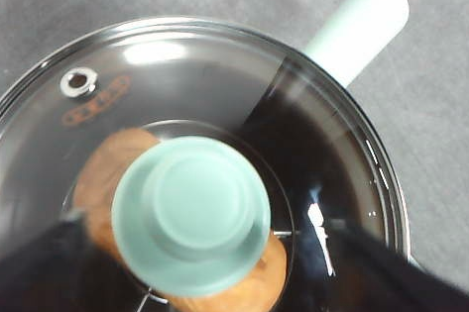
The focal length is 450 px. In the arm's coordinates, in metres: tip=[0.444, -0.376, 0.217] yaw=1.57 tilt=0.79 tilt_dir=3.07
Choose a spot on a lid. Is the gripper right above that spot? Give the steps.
Lid: at (210, 261)
Spot straight below the gripper: (207, 224)
Error right in the picture ≈ 0.002 m
Error up in the picture ≈ -0.009 m
Picture right, in the arm's axes = (cos(yaw), sin(yaw)) = (cos(1.57), sin(1.57)) = (0.001, 1.000)
Picture up, in the arm's axes = (-sin(yaw), cos(yaw)) = (-1.000, 0.001)
Move = error right · picture right + error up · picture up = 0.002 · (0.001, 1.000) + (-0.009) · (-1.000, 0.001) = (0.009, 0.002) m
Target = tip + move = (0.444, -0.376) + (0.009, 0.002) = (0.453, -0.374) m
Distance to move = √(0.009² + 0.002²) = 0.009 m
Lined up (within 0.02 m)? 0.009 < 0.02, so yes
